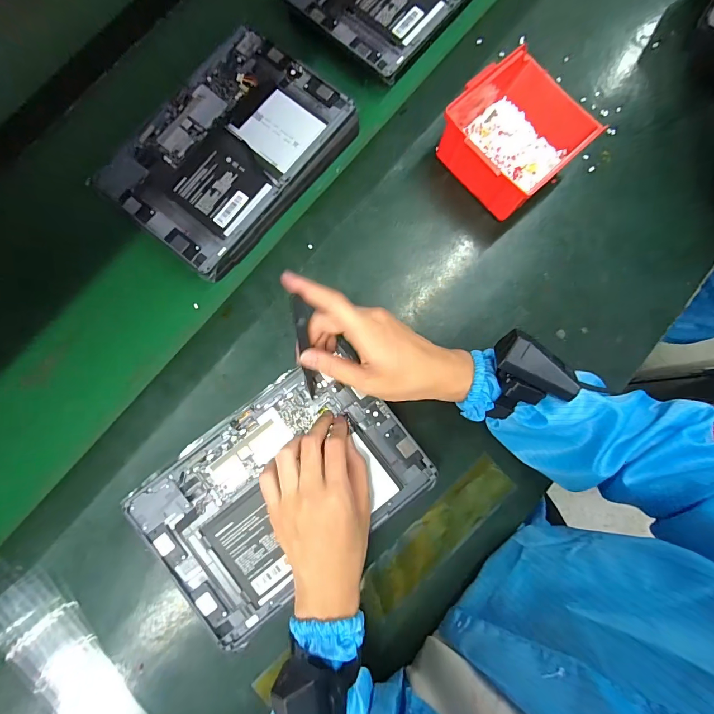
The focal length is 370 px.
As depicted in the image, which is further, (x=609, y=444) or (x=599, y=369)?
(x=599, y=369)

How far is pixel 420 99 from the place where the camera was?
431 mm

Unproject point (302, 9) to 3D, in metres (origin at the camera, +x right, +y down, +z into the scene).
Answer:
(-0.064, -0.406, 0.429)

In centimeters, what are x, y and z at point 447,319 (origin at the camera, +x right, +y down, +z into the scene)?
(9.7, -4.0, 39.6)

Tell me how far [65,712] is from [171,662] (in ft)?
0.391

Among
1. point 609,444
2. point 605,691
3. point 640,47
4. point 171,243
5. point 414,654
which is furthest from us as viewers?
point 640,47

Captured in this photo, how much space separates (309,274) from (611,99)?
0.423 metres

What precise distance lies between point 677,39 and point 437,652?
735mm

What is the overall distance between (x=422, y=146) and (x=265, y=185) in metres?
0.184

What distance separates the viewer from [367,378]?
1.001ft

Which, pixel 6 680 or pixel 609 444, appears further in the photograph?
pixel 6 680

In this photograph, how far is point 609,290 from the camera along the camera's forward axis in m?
0.407

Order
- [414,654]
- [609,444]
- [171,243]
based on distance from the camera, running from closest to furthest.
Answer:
[609,444] → [414,654] → [171,243]

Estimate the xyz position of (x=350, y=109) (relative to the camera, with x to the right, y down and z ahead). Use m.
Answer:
(-0.007, -0.280, 0.414)

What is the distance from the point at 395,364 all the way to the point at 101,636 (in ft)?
1.300

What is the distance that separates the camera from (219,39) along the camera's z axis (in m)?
0.429

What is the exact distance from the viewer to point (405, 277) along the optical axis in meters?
0.402

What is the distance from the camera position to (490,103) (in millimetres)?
428

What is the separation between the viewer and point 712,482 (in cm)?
26.2

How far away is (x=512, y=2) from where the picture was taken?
0.446m

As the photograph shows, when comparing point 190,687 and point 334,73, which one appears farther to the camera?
point 334,73

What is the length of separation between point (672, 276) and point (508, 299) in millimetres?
186

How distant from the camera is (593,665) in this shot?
0.214 m
